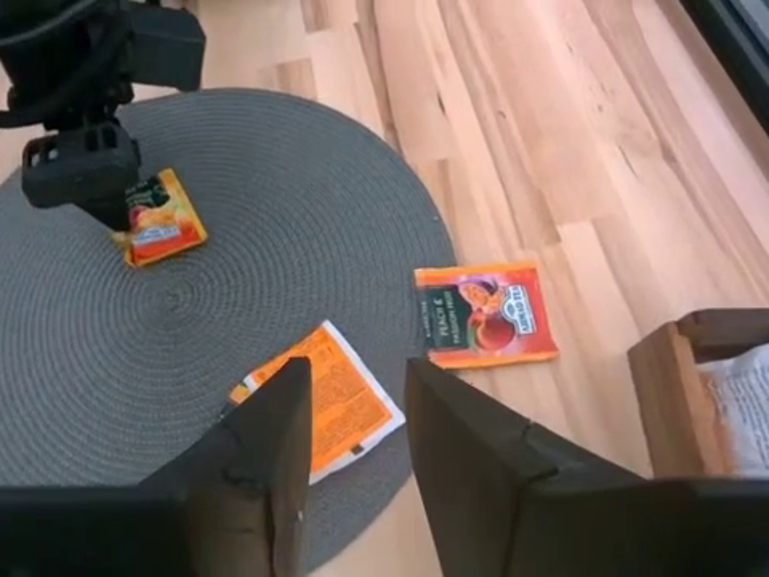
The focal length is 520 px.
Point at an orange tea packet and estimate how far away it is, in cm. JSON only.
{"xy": [483, 303], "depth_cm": 31.9}
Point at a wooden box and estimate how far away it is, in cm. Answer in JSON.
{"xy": [718, 334], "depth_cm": 24.5}
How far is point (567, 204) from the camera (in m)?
0.35
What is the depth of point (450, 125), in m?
0.38
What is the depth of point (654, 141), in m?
0.36
